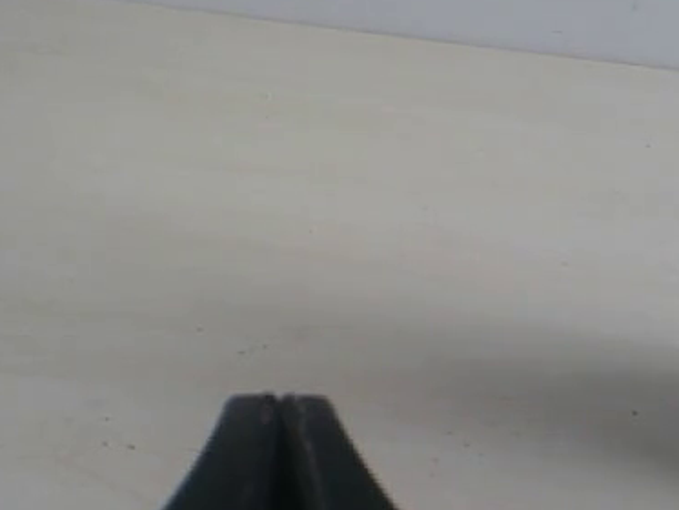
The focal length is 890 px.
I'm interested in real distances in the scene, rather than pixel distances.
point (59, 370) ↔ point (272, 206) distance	15.1 centimetres
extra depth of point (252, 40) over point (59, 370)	26.8 centimetres
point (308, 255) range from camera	42.7 centimetres
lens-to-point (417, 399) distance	36.1 centimetres
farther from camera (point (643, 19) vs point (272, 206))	Point (643, 19)
